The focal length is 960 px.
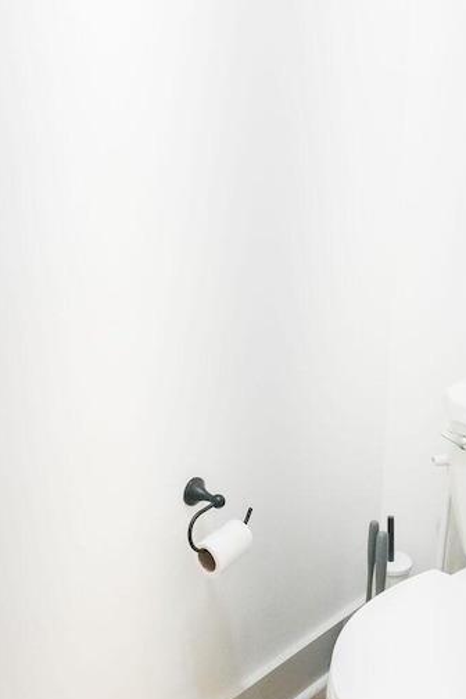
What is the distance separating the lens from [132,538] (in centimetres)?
170

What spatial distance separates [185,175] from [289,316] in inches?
16.7

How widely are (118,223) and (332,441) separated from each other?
2.74 ft

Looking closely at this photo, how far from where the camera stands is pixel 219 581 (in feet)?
6.32

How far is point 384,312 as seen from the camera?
217cm

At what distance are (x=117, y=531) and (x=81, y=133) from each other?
26.8 inches

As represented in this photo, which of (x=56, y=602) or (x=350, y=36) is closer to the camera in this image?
(x=56, y=602)

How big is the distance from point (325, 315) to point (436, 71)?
21.9 inches

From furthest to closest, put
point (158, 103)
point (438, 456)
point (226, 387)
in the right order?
point (438, 456)
point (226, 387)
point (158, 103)

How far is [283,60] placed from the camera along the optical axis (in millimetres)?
1745

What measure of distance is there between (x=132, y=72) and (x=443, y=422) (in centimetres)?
111

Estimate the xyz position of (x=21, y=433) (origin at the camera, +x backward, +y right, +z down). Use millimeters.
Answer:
(-1458, -322, 128)

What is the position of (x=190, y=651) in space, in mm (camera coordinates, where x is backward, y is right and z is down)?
(-1884, -83, 593)

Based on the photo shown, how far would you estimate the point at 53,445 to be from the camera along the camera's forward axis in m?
1.51

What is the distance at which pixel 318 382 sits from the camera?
2.04m

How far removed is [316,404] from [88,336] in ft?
2.25

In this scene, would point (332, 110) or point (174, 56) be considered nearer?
point (174, 56)

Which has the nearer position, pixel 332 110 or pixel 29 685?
pixel 29 685

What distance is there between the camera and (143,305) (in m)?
1.60

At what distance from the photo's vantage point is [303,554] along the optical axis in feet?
7.03

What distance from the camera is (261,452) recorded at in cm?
194

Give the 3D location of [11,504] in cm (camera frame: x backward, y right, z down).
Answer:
(-147, -34, 24)

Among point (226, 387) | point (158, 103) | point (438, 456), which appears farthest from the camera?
point (438, 456)
